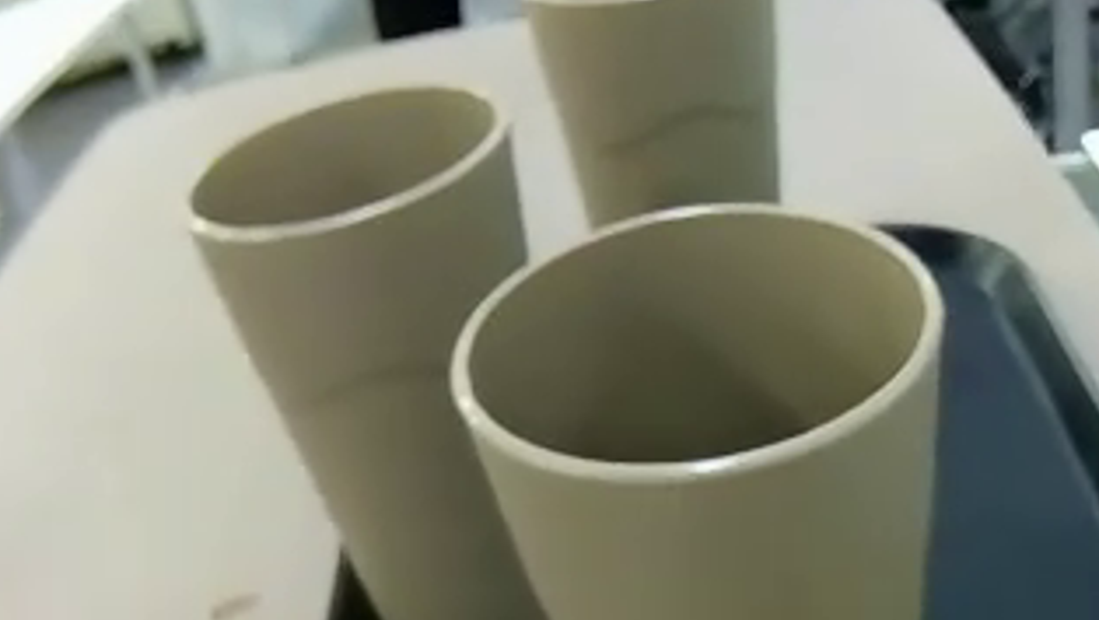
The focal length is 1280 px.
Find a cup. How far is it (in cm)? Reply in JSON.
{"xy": [701, 394], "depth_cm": 27.4}
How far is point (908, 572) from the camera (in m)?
0.229
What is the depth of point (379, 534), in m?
0.344
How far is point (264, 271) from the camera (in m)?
0.282
